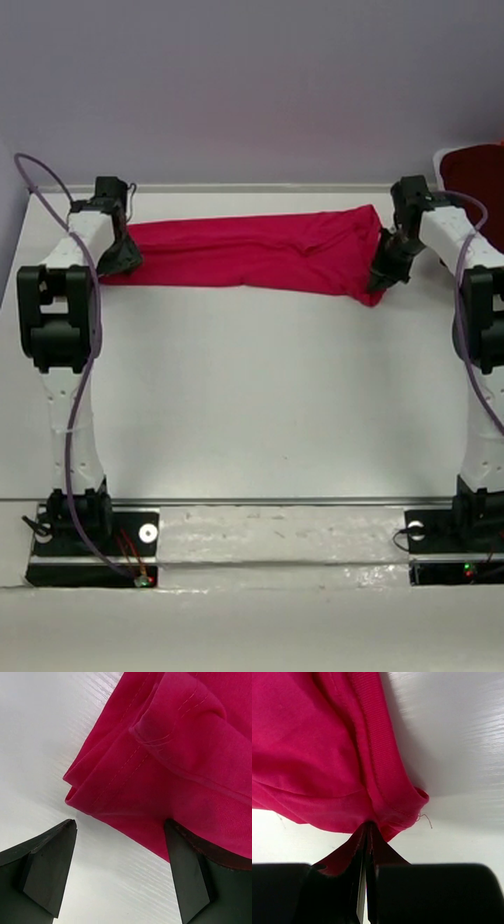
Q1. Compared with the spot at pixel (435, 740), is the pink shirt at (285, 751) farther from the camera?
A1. Yep

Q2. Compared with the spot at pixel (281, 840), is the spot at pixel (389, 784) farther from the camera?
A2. Nope

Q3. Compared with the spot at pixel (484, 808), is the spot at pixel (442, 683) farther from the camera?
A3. Nope

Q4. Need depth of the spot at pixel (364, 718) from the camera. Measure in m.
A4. 0.114 metres

